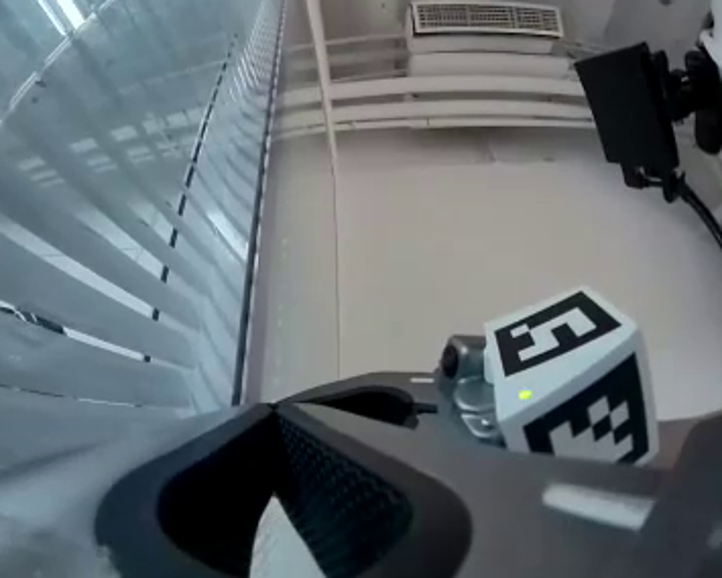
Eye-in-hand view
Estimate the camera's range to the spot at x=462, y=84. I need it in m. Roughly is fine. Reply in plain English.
The distance between the lens and the spot at x=462, y=84 is 1.42 m.
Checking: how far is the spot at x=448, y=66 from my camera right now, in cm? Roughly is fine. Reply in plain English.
From where the picture was taken, the spot at x=448, y=66 is about 139 cm away.
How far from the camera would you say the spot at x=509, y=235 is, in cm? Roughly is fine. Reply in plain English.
The camera is separated from the spot at x=509, y=235 by 169 cm.
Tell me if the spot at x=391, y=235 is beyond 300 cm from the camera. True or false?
False.
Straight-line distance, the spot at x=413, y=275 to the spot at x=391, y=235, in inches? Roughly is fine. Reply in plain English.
The estimated distance from the spot at x=391, y=235 to the spot at x=413, y=275 is 9 in.
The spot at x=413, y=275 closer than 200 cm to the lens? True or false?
True.
